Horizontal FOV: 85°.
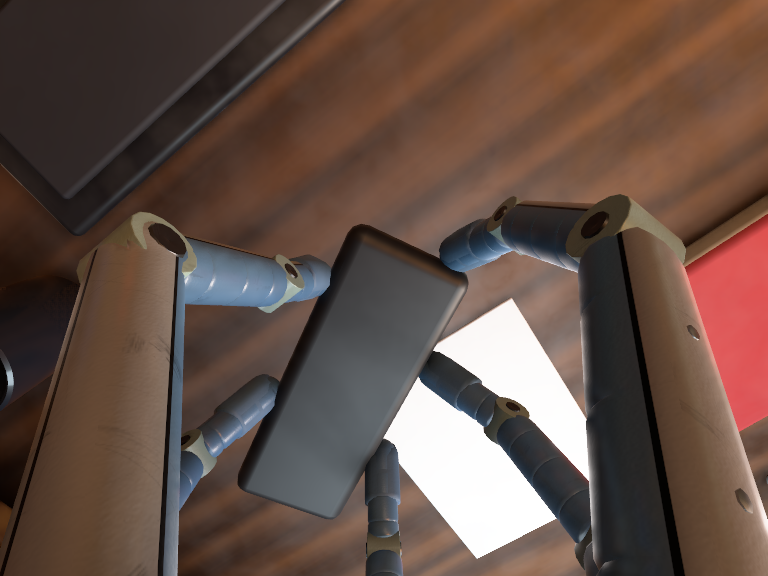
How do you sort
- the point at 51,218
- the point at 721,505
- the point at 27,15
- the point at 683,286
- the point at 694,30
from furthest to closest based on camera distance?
the point at 51,218 > the point at 694,30 > the point at 27,15 > the point at 683,286 > the point at 721,505

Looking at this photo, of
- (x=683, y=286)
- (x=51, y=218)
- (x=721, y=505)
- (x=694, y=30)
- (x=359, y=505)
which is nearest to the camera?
(x=721, y=505)

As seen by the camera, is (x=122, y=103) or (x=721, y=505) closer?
(x=721, y=505)

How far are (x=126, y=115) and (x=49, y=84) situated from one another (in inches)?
1.90

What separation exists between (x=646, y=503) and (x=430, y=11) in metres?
0.30

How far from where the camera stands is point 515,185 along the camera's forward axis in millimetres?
305

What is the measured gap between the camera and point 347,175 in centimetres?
30.0

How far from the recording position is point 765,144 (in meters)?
0.30

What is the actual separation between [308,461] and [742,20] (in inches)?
14.96

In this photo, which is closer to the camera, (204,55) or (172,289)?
(172,289)

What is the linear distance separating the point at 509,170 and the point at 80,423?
30.2cm

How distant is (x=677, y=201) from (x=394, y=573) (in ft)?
1.04

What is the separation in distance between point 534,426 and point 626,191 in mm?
242

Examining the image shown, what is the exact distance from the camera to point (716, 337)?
0.31 meters

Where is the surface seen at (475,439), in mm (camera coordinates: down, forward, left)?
(133, 367, -81)

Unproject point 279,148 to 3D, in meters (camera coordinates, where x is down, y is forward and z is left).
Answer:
(-0.098, 0.294, 0.074)

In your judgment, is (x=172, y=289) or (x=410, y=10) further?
(x=410, y=10)

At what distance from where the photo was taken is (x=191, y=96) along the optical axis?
273 mm

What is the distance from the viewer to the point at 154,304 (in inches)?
2.41

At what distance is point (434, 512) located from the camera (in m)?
0.40

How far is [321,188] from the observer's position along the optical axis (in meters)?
0.30

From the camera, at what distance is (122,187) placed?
0.950 feet

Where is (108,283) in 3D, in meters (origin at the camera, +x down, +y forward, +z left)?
(-0.001, 0.061, 0.040)
